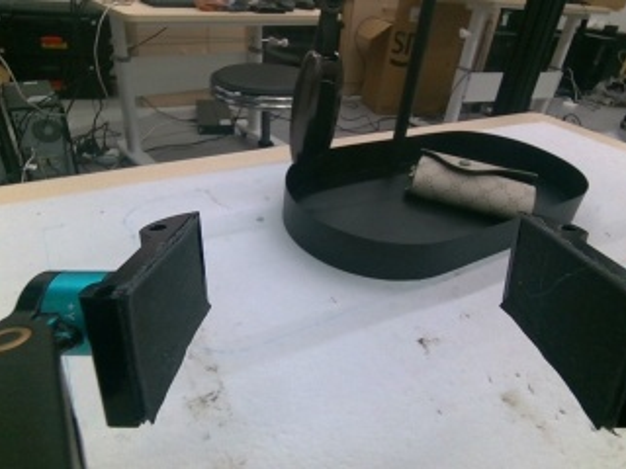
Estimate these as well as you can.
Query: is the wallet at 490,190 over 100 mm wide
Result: No.
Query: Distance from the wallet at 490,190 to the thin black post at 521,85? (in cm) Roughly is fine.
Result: Roughly 123 cm in a straight line.
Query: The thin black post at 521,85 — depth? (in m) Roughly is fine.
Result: Estimated at 1.38 m.
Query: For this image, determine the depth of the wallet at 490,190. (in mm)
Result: The wallet at 490,190 sits about 358 mm away.
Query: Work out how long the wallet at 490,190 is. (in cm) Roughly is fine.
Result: Around 10 cm, longest side.
